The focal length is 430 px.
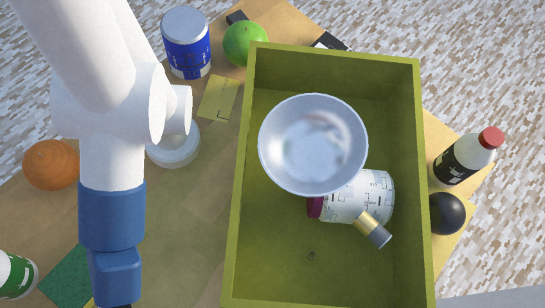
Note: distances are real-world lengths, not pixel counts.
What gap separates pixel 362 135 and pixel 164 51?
1479 millimetres

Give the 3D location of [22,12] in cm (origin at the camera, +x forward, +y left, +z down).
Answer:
(23.4, 13.6, -7.7)

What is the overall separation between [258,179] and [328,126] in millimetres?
147

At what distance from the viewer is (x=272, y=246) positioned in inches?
25.56

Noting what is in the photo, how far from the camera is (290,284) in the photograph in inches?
24.82

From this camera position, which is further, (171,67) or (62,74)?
(171,67)

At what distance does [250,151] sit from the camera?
2.313ft

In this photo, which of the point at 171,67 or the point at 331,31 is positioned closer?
the point at 171,67

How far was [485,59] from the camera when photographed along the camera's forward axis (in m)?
1.989

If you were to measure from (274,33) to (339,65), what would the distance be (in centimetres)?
18.7

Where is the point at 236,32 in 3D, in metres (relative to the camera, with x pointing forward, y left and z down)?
(0.710, 0.060, -0.201)

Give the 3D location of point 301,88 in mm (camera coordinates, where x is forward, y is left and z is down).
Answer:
(741, -50, -113)

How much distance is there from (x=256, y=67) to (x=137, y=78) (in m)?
0.384

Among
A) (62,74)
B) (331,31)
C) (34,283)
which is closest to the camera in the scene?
(62,74)

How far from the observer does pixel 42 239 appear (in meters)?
0.631

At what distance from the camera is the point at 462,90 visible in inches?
75.44

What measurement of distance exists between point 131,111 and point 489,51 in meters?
2.075

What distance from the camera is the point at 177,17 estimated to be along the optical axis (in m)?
0.665

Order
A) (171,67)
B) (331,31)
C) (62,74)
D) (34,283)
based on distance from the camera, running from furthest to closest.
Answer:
(331,31), (171,67), (34,283), (62,74)

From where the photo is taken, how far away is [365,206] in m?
0.605

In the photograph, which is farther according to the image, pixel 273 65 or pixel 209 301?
pixel 273 65

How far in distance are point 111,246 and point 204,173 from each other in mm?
328

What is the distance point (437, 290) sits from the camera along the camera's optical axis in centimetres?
157.5
